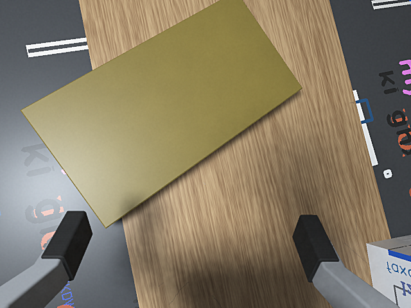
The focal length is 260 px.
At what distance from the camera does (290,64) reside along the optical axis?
25.7 centimetres

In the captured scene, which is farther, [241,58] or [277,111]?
[277,111]

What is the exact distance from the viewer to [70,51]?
0.710 ft

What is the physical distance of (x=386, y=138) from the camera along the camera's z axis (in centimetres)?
27.1

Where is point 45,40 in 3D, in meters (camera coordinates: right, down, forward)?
(-0.132, -0.093, 0.213)

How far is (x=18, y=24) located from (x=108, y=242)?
0.627ft

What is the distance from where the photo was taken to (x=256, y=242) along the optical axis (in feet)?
0.758

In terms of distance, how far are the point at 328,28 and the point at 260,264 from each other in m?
0.246

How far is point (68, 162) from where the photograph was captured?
187 mm

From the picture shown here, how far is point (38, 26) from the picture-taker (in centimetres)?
21.3

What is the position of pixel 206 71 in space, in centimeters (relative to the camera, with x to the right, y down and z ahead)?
(0.1, -6.9, 21.5)

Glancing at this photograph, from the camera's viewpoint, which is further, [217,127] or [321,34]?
[321,34]

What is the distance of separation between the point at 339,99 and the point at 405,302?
0.620 ft

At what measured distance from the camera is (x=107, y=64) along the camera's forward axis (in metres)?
0.199

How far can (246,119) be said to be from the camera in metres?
0.218

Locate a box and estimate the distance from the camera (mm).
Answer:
(162, 106), 204 mm

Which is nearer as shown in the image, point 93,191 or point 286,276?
point 93,191

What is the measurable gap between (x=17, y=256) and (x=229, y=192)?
0.172 metres
